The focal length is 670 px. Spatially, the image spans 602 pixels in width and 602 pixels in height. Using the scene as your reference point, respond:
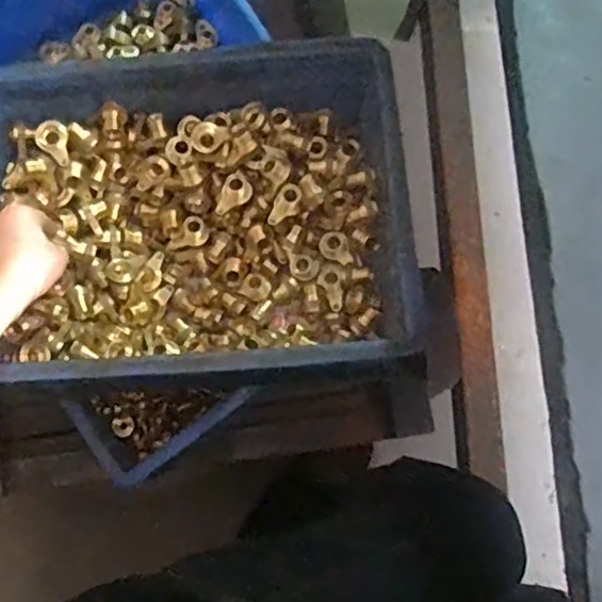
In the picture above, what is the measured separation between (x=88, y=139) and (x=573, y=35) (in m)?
0.436

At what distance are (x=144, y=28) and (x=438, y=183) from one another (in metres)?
0.477

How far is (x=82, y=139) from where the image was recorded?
2.170 ft

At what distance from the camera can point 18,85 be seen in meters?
0.625

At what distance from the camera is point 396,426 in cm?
86.7

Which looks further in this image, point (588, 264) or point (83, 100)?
point (83, 100)

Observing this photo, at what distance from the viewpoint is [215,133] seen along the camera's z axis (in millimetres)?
688

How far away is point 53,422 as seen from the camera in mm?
820

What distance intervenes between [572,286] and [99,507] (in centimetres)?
64.8

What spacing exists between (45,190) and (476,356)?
589 mm

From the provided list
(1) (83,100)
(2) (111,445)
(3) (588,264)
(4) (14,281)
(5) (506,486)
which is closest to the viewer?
(3) (588,264)

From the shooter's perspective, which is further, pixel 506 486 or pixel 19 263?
pixel 506 486

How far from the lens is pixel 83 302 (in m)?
0.668

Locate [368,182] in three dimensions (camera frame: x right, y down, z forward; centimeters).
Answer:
(6.6, -12.0, 69.6)

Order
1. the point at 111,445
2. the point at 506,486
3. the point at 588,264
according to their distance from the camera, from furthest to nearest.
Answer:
the point at 506,486 → the point at 111,445 → the point at 588,264

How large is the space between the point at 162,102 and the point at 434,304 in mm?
463

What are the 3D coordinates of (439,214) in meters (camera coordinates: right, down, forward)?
(0.188, -0.118, 0.952)

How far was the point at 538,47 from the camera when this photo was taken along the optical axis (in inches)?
18.91

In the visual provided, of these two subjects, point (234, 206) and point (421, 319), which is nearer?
point (234, 206)

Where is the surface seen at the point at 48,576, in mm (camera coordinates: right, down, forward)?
(-322, 352, 806)

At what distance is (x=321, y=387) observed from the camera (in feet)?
2.861

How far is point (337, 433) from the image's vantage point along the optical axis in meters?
0.881

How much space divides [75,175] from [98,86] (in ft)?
0.296
